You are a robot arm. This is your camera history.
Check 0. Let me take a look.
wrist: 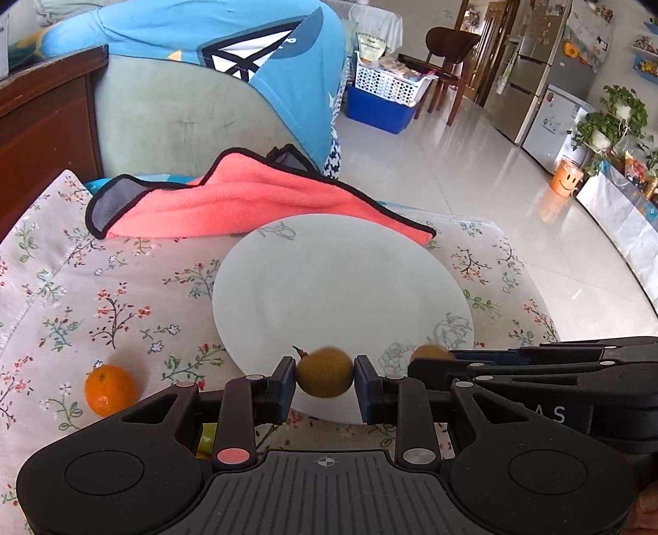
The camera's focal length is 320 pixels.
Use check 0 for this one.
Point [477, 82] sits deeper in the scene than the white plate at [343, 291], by 333.9 cm.
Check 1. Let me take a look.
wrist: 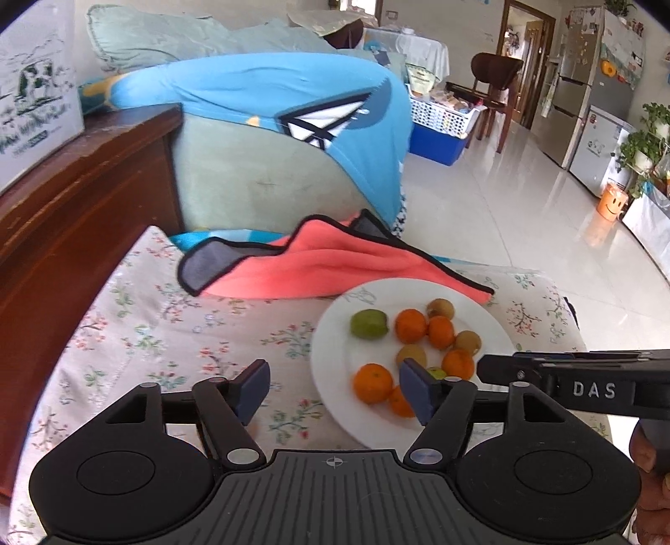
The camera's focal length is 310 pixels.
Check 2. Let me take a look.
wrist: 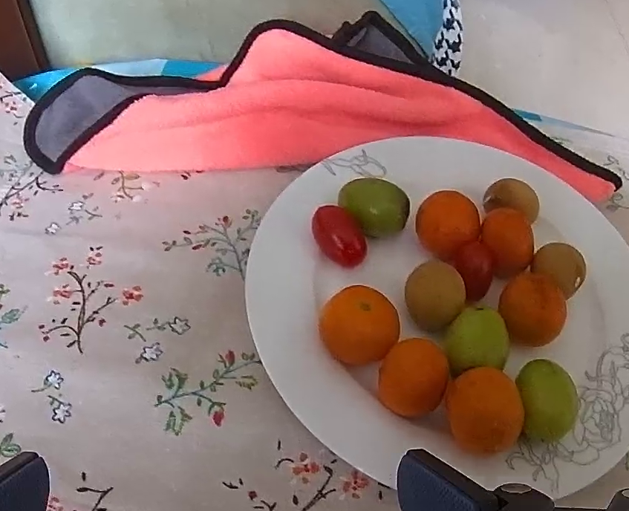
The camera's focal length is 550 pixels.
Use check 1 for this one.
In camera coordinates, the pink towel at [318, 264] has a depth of 33.2 cm.
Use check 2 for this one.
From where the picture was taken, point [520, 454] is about 19.9 cm away.
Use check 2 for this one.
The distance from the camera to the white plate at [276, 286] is 24.4 cm.
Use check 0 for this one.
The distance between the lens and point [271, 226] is 28.2 cm.
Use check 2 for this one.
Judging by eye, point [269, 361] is 21.8 cm from the camera.
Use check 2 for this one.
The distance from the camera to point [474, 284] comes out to 24.3 cm.
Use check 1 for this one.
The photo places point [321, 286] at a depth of 33.2 cm.
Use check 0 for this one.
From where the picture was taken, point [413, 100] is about 147.5 cm away.
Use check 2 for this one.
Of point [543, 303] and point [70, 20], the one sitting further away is point [70, 20].
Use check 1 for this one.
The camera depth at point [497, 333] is 29.7 cm.
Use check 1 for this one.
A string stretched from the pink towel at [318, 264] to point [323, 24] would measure 183.5 cm.
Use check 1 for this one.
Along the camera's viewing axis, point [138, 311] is 27.8 cm out.
